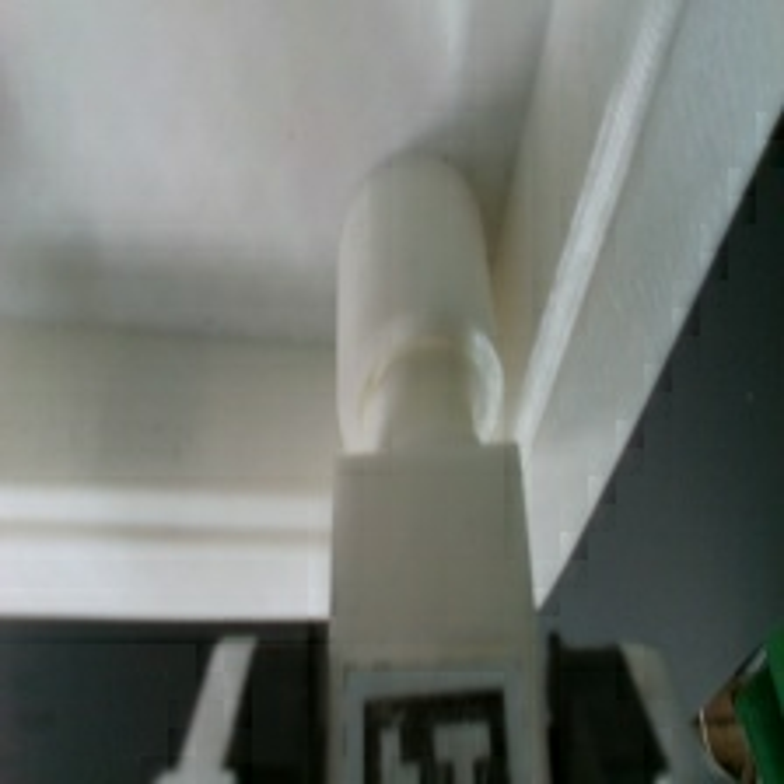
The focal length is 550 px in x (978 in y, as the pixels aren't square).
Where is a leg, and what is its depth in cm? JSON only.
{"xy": [439, 386], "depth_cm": 8.6}
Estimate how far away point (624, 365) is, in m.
0.110
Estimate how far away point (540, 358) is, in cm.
10.7
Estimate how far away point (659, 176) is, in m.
0.089
